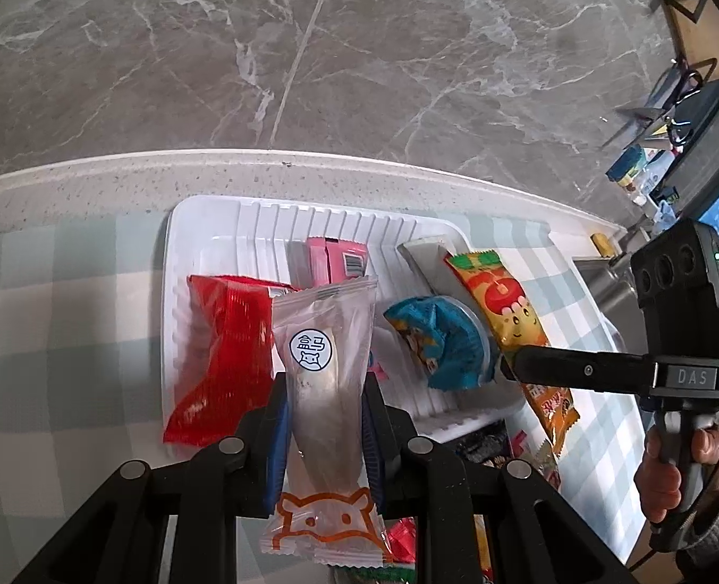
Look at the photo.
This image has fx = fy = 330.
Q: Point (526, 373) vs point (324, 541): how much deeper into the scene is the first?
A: approximately 6.4 cm
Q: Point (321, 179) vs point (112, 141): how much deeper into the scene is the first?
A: approximately 10.5 cm
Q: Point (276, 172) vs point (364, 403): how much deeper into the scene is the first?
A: approximately 13.6 cm
